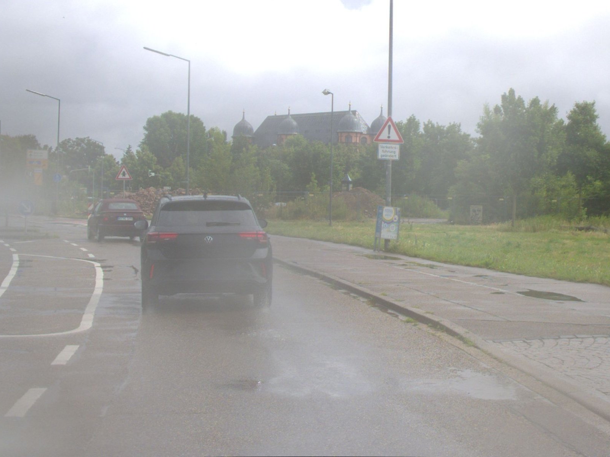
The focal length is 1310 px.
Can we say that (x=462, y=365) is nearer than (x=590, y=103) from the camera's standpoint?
Yes

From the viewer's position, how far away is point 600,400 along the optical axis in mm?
9718

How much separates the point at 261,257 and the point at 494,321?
3349mm

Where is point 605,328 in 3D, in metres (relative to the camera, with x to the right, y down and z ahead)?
(3.24, 1.07, 14.09)

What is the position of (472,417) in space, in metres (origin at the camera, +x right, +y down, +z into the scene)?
(1.15, 1.30, 9.01)

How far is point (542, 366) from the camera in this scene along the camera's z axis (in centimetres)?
1156

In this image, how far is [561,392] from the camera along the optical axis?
10243mm

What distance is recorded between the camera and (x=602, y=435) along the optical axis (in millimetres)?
8299

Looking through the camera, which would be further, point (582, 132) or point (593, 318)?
point (582, 132)

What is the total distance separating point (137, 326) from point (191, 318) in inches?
27.7

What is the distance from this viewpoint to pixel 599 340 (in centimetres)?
1328

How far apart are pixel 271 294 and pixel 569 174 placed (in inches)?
2338

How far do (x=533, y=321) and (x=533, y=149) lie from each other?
49608 mm

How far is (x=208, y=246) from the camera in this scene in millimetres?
16588

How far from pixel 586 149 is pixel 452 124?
3899 centimetres

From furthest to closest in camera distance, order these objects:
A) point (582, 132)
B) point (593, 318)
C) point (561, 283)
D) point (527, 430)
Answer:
point (582, 132) > point (561, 283) > point (593, 318) > point (527, 430)

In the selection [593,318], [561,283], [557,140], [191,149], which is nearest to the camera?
[593,318]

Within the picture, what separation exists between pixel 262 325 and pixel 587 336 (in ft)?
15.3

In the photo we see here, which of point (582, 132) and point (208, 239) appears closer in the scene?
point (208, 239)

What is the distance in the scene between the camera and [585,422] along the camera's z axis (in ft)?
29.0

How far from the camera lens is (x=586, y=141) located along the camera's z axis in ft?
242

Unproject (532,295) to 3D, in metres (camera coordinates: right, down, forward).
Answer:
(3.21, 0.95, 18.50)

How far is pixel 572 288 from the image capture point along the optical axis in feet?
66.5
